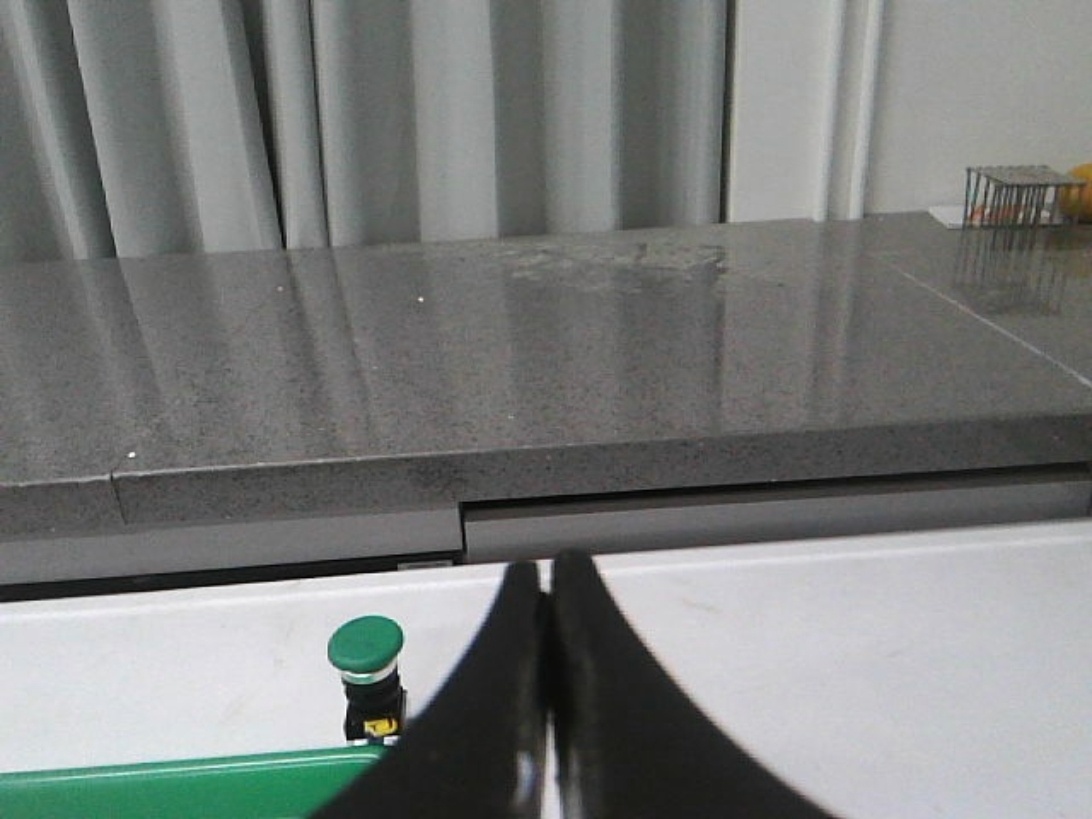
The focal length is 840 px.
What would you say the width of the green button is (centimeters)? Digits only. 3.7
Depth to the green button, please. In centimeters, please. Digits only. 42.8
